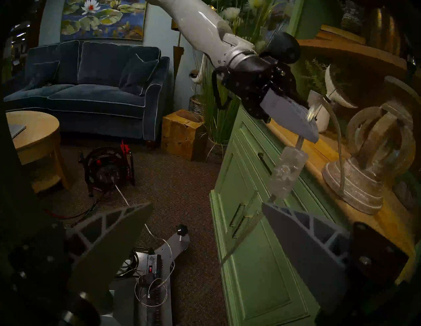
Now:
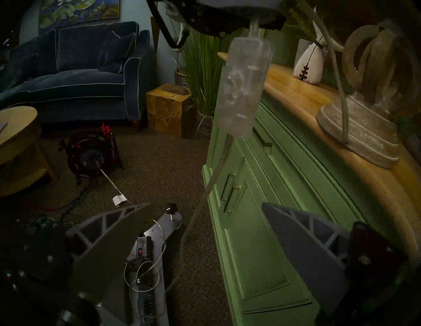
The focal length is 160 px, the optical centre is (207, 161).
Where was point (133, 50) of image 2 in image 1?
[154, 74]
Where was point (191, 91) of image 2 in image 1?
[205, 120]
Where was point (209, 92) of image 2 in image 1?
[221, 122]
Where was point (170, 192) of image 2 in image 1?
[178, 213]
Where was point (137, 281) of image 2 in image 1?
[148, 296]
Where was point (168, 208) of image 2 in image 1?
[179, 230]
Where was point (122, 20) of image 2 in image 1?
[145, 43]
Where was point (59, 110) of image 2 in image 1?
[78, 122]
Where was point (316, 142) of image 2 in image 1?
[320, 190]
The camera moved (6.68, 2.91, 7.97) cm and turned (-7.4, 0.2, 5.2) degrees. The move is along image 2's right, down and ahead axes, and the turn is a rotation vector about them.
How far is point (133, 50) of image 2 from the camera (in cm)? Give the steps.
In image 1: (154, 74)
Lens distortion: too large to triangulate
Depth by eye ≈ 132.5 cm
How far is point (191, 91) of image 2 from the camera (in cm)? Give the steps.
In image 1: (205, 120)
Lens distortion: small
Without the rotation = (205, 120) rotated by (7.4, -0.2, -5.2) degrees = (200, 98)
Disparity in x = 200 - 191 = 9 px, too small to triangulate
Depth by eye ≈ 134.4 cm
